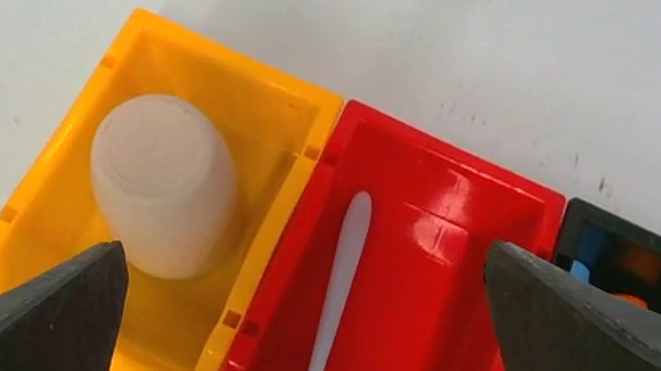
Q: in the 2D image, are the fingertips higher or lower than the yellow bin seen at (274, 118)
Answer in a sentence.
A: In the 2D image, the fingertips appear lower than the yellow bin seen at (274, 118).
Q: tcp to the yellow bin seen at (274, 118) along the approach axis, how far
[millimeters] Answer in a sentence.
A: Ignoring sideways offset, the yellow bin seen at (274, 118) is ahead of the fingertips along the tool axis by 166mm.
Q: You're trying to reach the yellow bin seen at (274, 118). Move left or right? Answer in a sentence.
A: Relative to my fingers, the yellow bin seen at (274, 118) is on my left.
